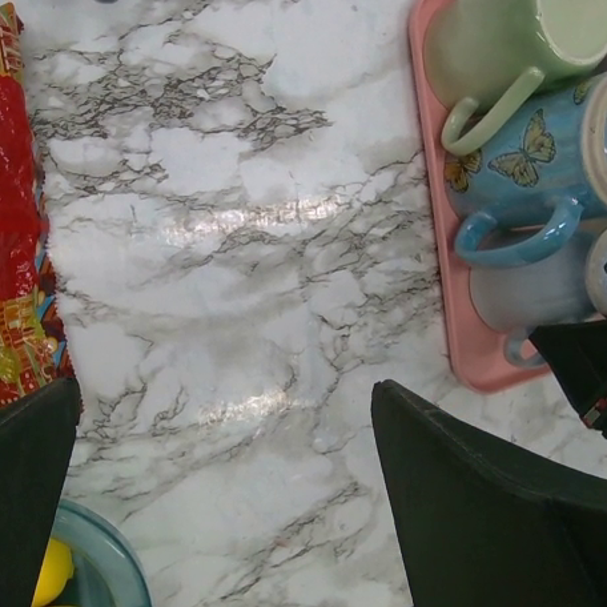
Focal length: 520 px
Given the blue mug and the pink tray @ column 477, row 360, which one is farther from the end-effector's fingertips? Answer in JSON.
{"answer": "pink tray"}
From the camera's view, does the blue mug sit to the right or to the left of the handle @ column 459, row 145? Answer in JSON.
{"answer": "right"}
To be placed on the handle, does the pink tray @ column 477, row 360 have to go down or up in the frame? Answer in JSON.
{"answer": "up"}
